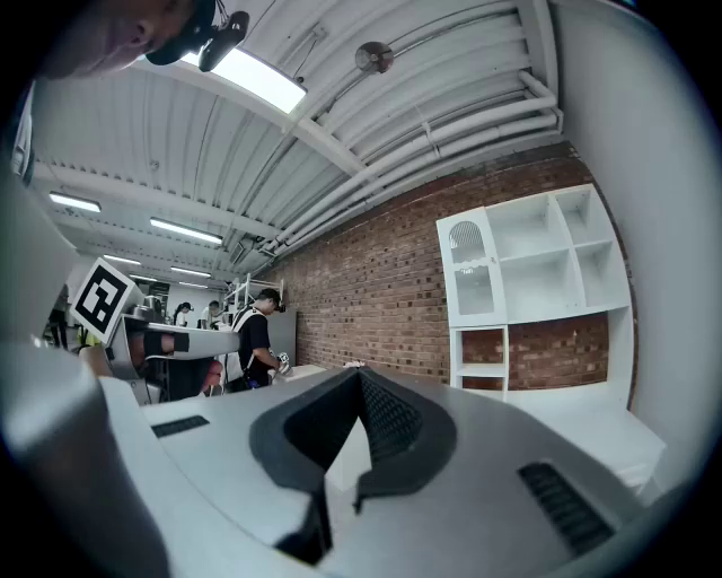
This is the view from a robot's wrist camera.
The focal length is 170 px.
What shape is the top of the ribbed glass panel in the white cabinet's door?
Rounded, like an arch
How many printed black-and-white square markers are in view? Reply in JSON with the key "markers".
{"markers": 1}
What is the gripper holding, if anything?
The gripper doesn't appear to be holding anything.
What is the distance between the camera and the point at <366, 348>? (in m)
~1.53 m
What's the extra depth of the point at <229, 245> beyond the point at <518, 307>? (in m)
~2.50 m
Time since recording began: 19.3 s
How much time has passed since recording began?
19.3 seconds have passed since recording began.
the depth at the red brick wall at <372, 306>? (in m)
~1.56 m
